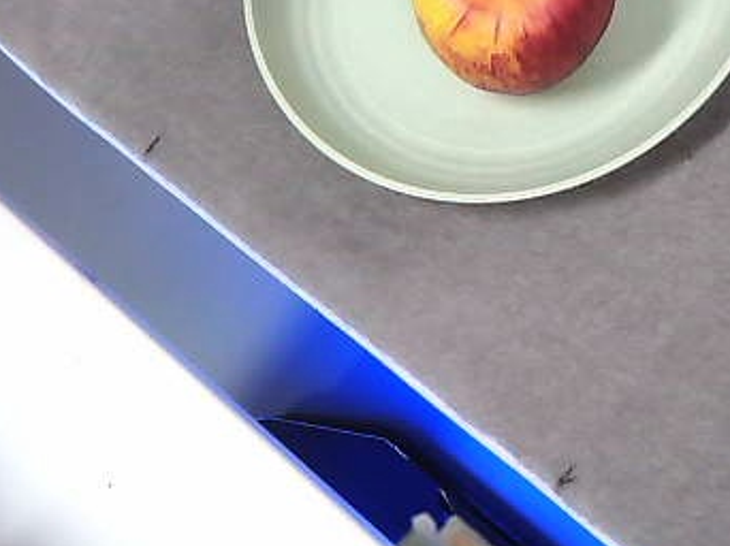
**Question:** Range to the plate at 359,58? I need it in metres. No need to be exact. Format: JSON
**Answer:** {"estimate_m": 0.41}

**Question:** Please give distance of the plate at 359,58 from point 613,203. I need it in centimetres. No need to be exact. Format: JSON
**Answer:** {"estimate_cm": 12}

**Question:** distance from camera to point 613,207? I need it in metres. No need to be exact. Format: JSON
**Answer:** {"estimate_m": 0.36}

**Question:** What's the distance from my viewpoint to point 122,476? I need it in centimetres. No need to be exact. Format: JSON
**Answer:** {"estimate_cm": 38}

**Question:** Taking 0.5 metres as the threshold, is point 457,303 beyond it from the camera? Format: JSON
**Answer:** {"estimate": false}

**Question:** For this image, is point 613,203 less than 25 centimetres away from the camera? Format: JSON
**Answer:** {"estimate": false}

